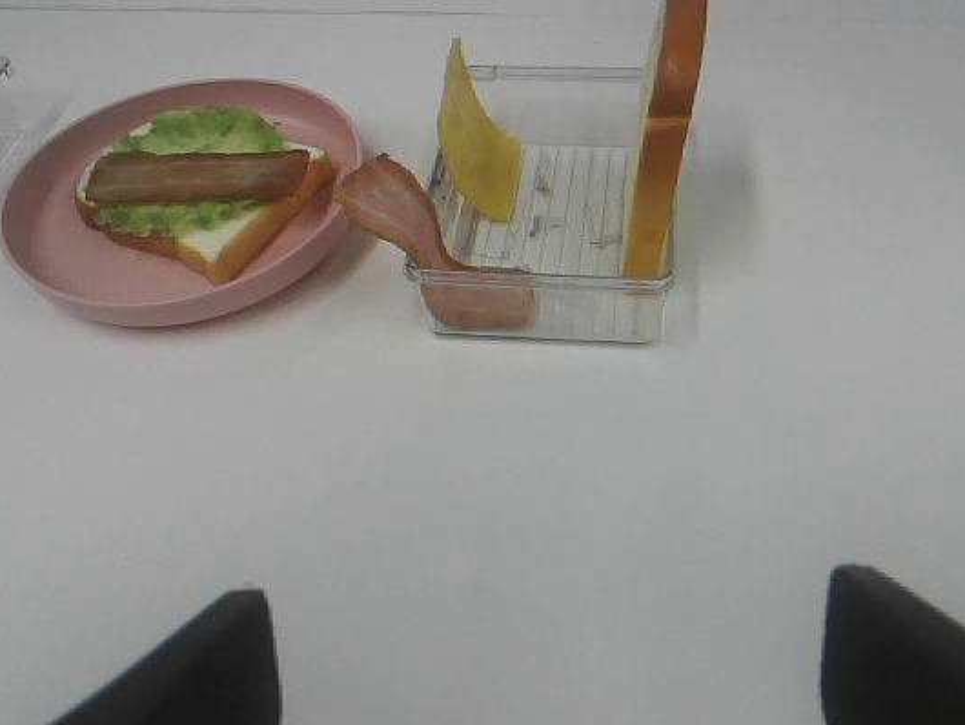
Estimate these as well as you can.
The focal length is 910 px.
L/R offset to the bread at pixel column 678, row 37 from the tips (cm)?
The horizontal offset in the image from the tool tip to the bread at pixel column 678, row 37 is 6.9 cm to the right.
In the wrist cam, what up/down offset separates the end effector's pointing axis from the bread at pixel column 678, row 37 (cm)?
In the gripper's frame, the bread at pixel column 678, row 37 sits relative to its pointing line, up or down, at 7.9 cm up.
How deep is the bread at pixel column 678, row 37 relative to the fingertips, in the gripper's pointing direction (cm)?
The remaining forward travel before the fingers are even with the bread at pixel column 678, row 37 is 32.9 cm.
